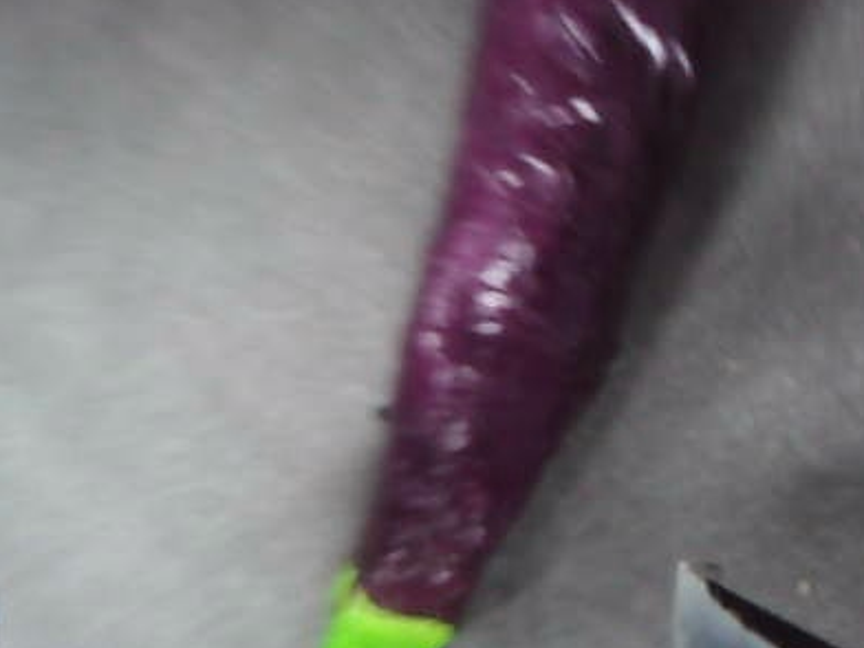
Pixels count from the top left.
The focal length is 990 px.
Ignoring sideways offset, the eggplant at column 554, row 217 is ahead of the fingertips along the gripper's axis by 36 millimeters.
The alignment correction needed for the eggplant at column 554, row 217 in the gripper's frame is 31 millimeters to the right and 45 millimeters up.
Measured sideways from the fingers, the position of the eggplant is 31 millimeters to the right.
